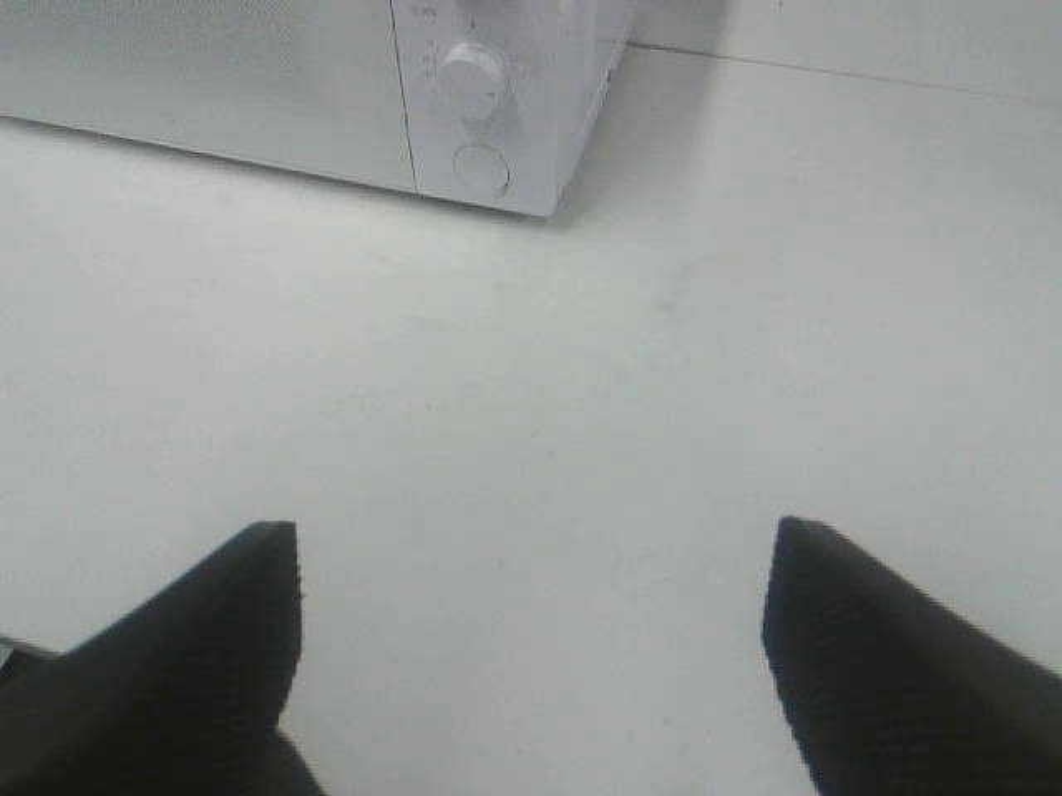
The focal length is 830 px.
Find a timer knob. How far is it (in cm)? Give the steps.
Position in the image: (473, 73)
Opposite edges: (450, 53), (501, 108)
Span in pixels = √((501 − 450)² + (108 − 53)²) = 75 px
True span ≈ 3.8 cm
Distance from the camera = focal length × true span ÷ span in pixels = 830 × 3.8 ÷ 75 = 42.1 cm
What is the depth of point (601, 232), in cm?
53.5
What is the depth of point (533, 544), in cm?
39.2
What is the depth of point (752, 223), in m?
0.539
